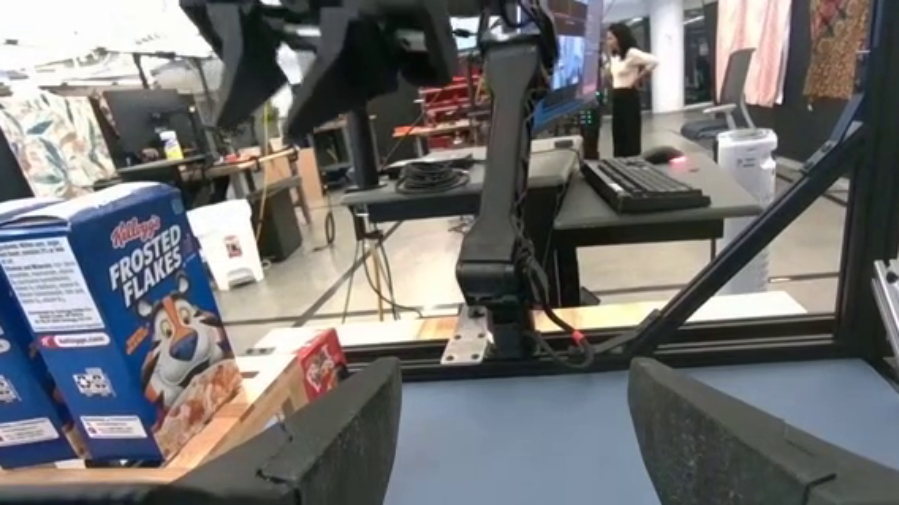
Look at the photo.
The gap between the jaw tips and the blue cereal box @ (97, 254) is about 0.211 m.
